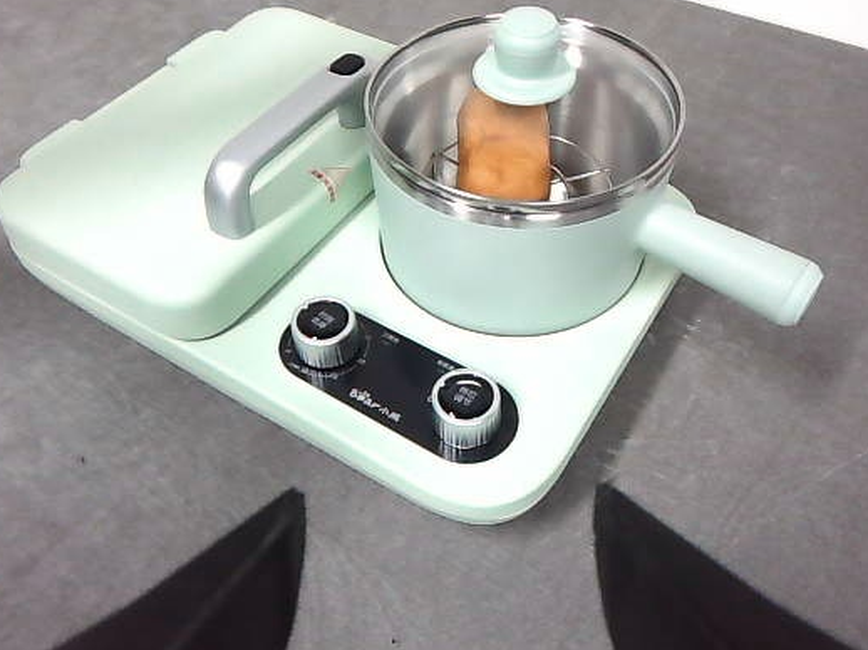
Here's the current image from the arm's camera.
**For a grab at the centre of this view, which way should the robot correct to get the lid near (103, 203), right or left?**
Left.

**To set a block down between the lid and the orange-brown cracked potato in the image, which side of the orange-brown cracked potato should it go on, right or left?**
Left.

